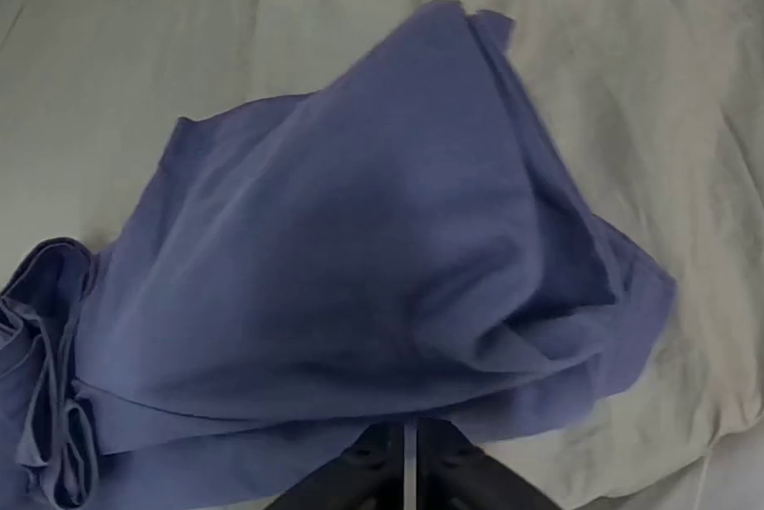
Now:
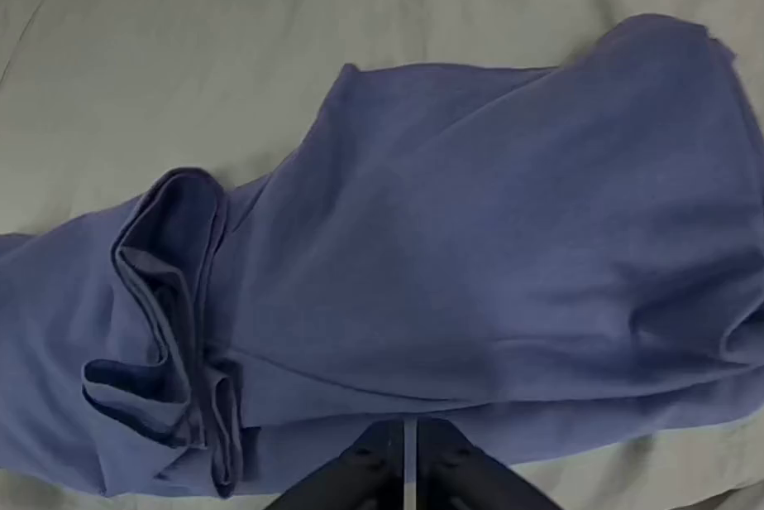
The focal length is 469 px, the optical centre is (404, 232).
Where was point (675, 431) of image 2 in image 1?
[499, 441]
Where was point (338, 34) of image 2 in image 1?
[189, 86]
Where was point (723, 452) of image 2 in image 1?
[565, 461]
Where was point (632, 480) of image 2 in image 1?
hidden
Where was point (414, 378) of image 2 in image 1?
[220, 402]
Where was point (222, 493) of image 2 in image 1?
out of view
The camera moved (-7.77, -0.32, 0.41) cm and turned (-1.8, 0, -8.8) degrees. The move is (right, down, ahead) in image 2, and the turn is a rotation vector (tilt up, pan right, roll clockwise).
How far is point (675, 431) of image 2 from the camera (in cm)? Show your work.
Same point in image 1: (499, 441)
Lens distortion: too large to triangulate
Estimated depth ≈ 14.3 cm
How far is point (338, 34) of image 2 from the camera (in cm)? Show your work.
Same point in image 1: (189, 86)
Lens distortion: too large to triangulate
Estimated depth ≈ 24.8 cm
